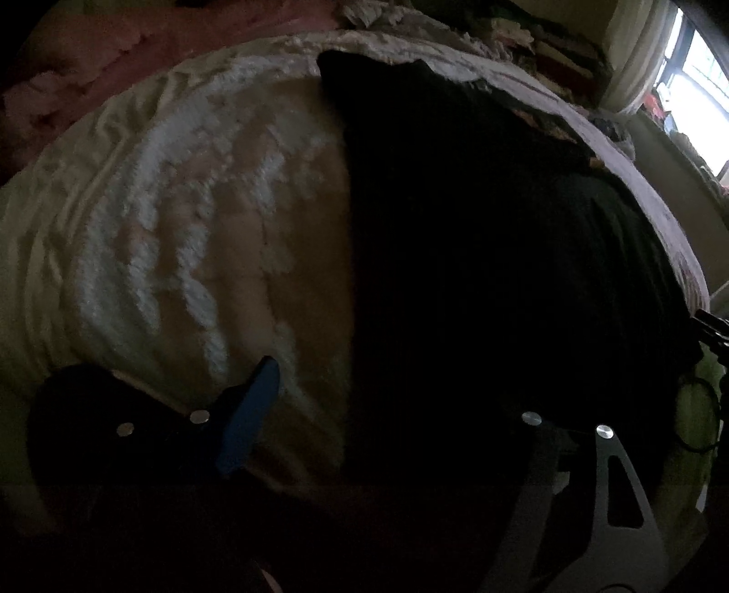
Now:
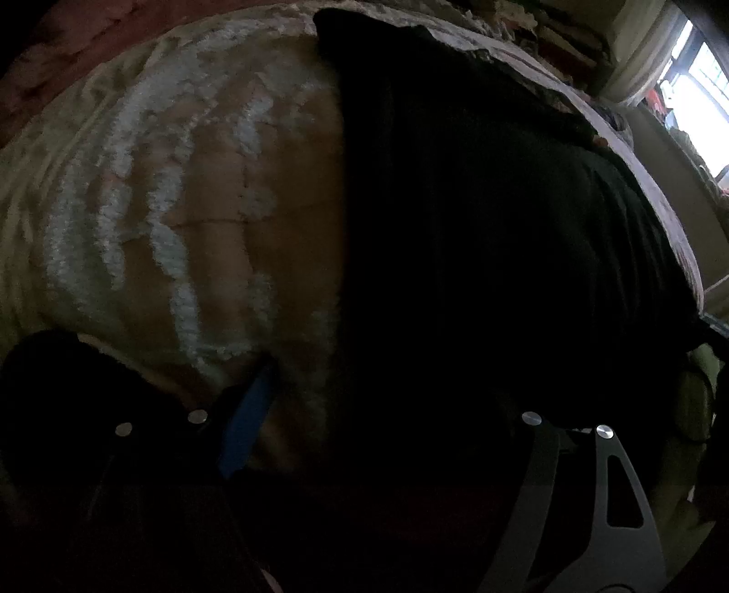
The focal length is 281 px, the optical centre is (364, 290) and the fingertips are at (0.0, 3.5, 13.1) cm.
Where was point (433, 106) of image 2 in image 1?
[432, 156]
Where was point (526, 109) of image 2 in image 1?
[523, 142]
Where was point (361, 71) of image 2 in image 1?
[365, 121]
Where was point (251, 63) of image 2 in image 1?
[261, 112]
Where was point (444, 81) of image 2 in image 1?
[443, 124]
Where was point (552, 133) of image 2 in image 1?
[549, 165]
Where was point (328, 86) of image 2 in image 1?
[334, 140]
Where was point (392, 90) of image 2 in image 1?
[393, 143]
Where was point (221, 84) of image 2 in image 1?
[234, 136]
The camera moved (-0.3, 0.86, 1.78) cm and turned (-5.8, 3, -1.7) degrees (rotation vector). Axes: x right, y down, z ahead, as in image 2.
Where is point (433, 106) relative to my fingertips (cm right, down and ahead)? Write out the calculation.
In image 1: (432, 156)
Lens distortion: too large to triangulate
Estimated depth ~ 14.5 cm
Right of the camera ~ 4.3 cm
Down from the camera ~ -11.5 cm
Offset = (right, down, depth) - fingertips = (4.3, -11.5, 14.5) - (0.0, 3.5, 13.1) = (4.3, -15.0, 1.4) cm
Between the fingers? no
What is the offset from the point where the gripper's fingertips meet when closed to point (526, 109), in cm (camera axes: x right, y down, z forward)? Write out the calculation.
In image 1: (523, 142)
Lens distortion: too large to triangulate
Estimated depth ~ 18.4 cm
Right of the camera ~ 14.7 cm
Down from the camera ~ -16.4 cm
Offset = (right, down, depth) - fingertips = (14.7, -16.4, 18.4) - (0.0, 3.5, 13.1) = (14.7, -19.9, 5.3) cm
Between the fingers? no
